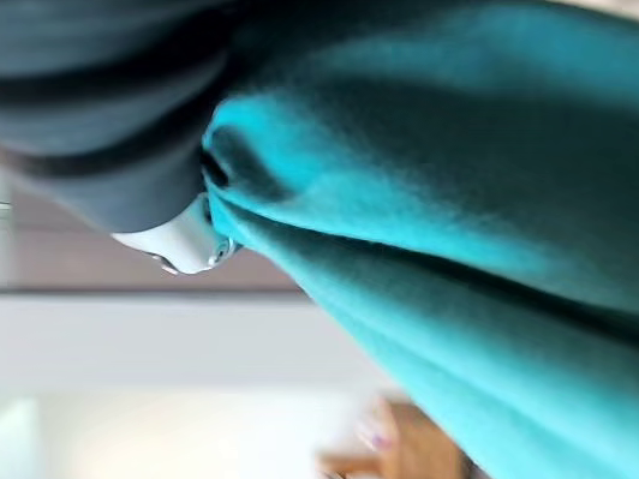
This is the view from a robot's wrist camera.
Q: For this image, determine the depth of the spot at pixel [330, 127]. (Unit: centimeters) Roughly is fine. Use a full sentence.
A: The photo places the spot at pixel [330, 127] at a depth of 7 cm.
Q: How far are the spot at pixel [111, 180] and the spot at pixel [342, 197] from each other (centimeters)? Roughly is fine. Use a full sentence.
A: In the real scene, the spot at pixel [111, 180] and the spot at pixel [342, 197] are separated by 5 cm, point to point.
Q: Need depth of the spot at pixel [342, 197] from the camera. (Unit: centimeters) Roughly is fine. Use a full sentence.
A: In this image, the depth of the spot at pixel [342, 197] is roughly 7 cm.
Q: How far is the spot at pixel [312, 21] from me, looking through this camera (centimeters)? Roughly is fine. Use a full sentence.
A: The camera is separated from the spot at pixel [312, 21] by 7 cm.
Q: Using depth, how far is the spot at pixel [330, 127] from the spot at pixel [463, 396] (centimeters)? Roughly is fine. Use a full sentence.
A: The spot at pixel [330, 127] and the spot at pixel [463, 396] are 6 cm apart.
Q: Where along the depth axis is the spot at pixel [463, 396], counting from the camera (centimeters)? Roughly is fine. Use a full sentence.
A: The z-distance from the camera to the spot at pixel [463, 396] is 8 cm.
